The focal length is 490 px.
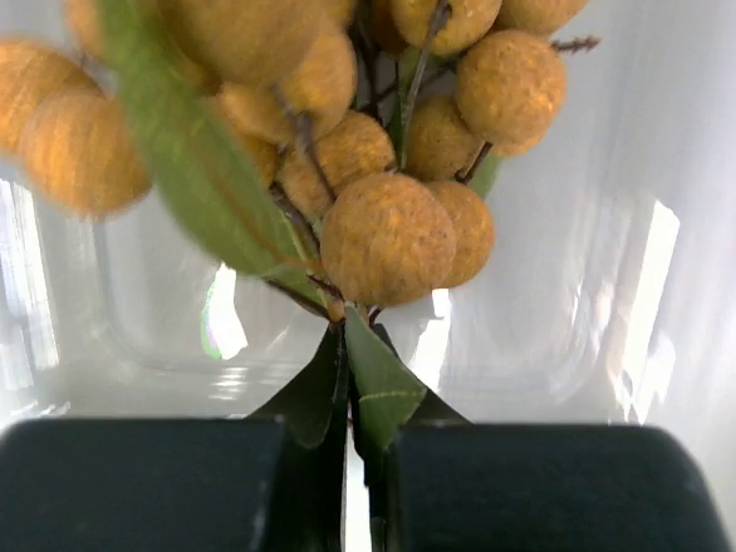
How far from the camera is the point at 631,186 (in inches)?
6.69

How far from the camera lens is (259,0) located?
77mm

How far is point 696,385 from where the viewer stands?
0.190 meters

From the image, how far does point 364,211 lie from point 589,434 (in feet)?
0.200

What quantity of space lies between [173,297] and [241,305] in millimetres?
26

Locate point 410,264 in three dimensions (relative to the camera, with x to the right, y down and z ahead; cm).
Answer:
(0.7, -0.2, 8.7)

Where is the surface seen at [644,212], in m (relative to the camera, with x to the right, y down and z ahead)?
(0.098, -0.023, 0.172)

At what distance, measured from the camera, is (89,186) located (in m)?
0.093

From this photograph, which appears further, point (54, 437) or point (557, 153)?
point (557, 153)

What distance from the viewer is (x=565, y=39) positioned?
158mm

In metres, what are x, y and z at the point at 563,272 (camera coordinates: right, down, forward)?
(0.071, -0.001, 0.179)

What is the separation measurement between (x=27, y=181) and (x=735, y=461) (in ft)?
0.961

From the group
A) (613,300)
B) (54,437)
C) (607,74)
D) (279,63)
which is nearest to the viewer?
(54,437)

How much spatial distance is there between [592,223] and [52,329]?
0.674 ft

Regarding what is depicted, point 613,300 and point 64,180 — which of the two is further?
point 613,300

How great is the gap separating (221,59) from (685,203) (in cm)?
16.4

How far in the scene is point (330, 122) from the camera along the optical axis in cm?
9.9

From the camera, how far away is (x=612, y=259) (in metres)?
0.177

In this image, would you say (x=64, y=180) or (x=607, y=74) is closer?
(x=64, y=180)

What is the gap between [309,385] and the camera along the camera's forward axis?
9.5 centimetres

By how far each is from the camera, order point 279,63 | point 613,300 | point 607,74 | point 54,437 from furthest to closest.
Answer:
point 613,300
point 607,74
point 279,63
point 54,437

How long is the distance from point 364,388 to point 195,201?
0.156 ft

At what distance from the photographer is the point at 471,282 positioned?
18.0cm
